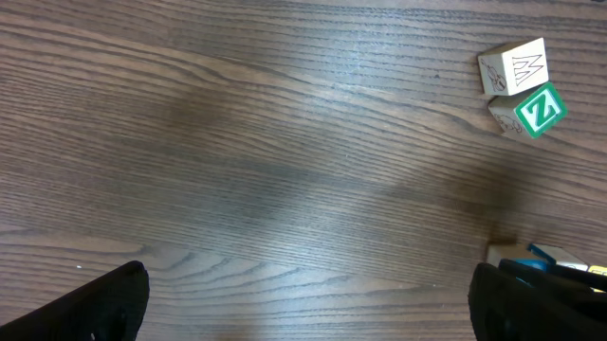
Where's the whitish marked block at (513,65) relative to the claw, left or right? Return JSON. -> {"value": "right"}
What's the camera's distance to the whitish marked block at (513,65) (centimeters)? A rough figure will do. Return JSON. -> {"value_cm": 21}
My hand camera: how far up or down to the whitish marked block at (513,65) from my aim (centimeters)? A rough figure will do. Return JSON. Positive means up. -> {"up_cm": 5}
